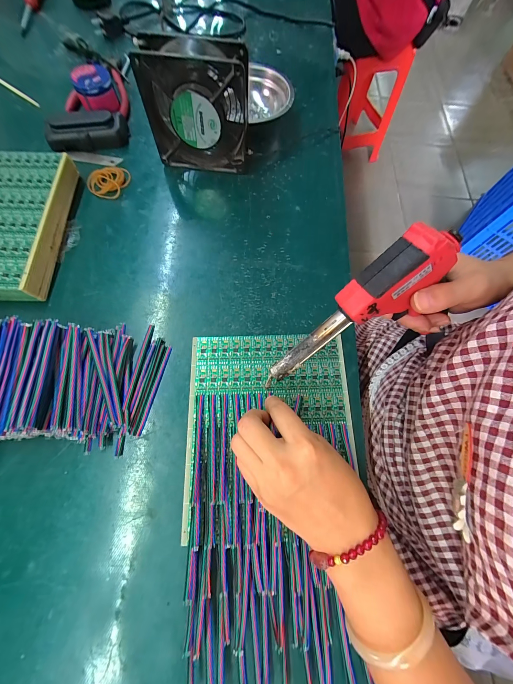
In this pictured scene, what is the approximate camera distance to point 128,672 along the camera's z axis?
0.203 m

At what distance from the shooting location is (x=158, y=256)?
12.84 inches

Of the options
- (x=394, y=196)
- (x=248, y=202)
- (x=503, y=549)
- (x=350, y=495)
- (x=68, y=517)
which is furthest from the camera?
(x=394, y=196)

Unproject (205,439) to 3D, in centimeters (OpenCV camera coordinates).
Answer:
(-5.1, 9.7, 25.9)

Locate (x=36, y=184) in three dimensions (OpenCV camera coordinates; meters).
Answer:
(-0.263, -0.189, 0.312)

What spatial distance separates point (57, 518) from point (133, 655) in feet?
0.407

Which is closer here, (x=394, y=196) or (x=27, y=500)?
(x=27, y=500)

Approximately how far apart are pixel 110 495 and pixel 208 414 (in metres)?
0.112

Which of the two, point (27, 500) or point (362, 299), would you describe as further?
point (27, 500)

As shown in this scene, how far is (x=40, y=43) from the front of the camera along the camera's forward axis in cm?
43.8

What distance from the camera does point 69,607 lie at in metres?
0.215

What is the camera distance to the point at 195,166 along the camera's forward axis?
1.219ft

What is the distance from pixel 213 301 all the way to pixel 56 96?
430mm

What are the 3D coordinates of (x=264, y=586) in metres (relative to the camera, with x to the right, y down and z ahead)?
(0.006, 0.199, 0.212)

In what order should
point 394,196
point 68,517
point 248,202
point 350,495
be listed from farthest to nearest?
point 394,196 > point 248,202 > point 68,517 > point 350,495

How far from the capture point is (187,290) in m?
0.313

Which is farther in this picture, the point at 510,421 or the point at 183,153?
the point at 183,153

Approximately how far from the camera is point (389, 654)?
166mm

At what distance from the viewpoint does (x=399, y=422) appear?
31.7 centimetres

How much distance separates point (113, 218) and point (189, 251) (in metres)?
0.113

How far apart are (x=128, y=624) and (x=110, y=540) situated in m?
0.063

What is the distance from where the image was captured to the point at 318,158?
395 mm

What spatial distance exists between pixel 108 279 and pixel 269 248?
0.200 m
